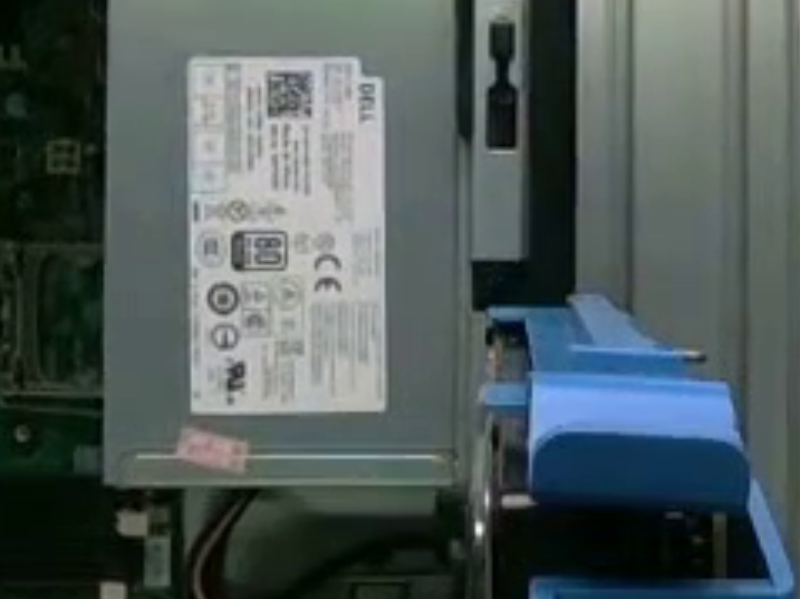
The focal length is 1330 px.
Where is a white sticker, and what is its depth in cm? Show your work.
Location: (289, 232)
Edge pixels: (287, 58), (287, 413)
Apparent size = 413 − 58 = 355 px
Actual size ≈ 7.8 cm
Distance from the camera = focal length × actual size ÷ apparent size = 1330 × 7.8 ÷ 355 = 29.2 cm
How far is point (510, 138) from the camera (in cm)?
28.4
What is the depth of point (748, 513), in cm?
11.2
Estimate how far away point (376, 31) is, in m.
0.293
